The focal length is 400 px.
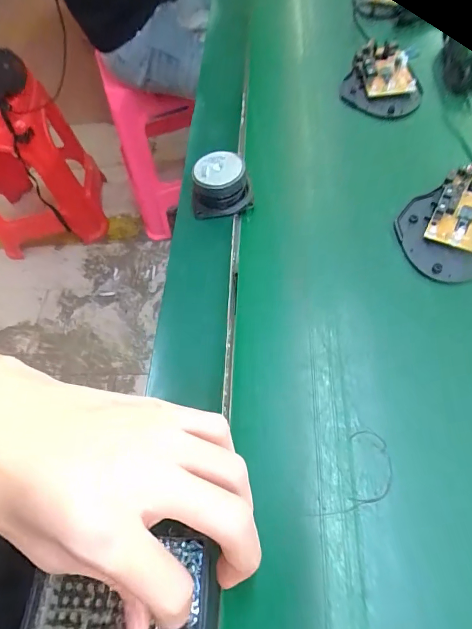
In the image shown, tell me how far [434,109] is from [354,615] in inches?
15.84

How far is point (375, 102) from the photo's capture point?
0.377m

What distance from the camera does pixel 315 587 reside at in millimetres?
197

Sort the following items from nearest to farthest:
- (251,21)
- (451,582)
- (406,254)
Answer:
(451,582) < (406,254) < (251,21)

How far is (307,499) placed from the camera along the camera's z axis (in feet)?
0.718

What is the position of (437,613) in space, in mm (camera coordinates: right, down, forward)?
(95, 141, 188)

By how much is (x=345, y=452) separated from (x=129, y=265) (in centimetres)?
114.2

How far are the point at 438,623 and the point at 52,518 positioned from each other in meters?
0.181

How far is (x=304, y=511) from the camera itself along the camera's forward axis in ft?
0.709

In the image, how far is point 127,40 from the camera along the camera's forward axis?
829 millimetres

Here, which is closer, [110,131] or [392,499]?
[392,499]

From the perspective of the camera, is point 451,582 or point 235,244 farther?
point 235,244

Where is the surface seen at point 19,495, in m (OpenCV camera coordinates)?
(-0.086, 0.072, 0.158)

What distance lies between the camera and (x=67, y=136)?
1291 mm

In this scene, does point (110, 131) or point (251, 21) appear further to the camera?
point (110, 131)

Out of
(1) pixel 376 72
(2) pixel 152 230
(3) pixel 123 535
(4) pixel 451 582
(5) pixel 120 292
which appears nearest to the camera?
(3) pixel 123 535

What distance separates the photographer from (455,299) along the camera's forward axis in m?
0.277

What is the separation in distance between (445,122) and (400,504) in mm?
339

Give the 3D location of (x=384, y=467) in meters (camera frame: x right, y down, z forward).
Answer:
(0.083, 0.085, 0.222)

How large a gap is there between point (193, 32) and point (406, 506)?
895 mm

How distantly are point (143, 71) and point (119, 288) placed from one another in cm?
60.2

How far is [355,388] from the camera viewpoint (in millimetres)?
245

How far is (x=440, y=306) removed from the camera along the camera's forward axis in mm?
275
